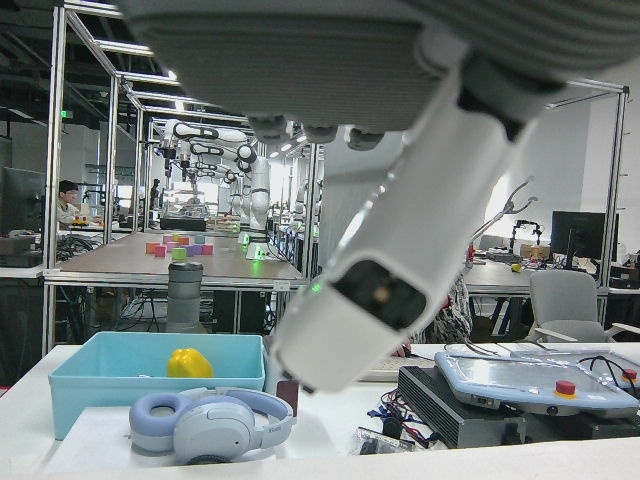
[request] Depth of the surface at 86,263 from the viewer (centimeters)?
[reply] around 229.9cm
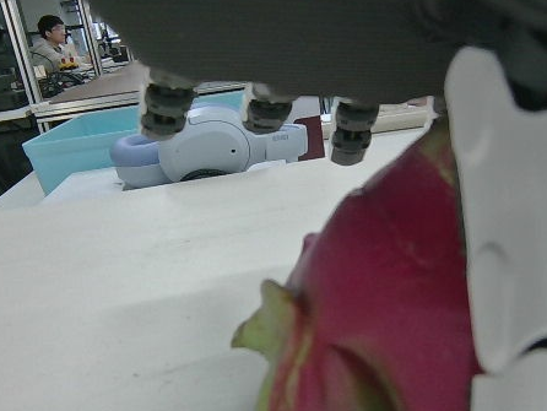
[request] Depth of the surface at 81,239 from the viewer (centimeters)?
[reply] around 42.3cm
